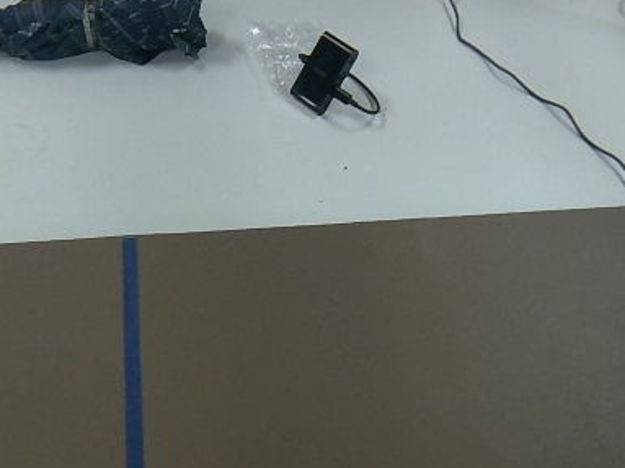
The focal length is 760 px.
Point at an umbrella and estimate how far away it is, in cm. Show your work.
Location: (131, 25)
Opposite edges: (51, 1), (52, 59)
Apparent size = √((52 − 51)² + (59 − 1)²) = 58 px
Physical size ≈ 5.7 cm
Depth = focal length × physical size / apparent size = 760 × 5.7 / 58 = 74.7 cm
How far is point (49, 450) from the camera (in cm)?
43.4
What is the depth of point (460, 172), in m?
0.753
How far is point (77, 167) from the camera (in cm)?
71.1
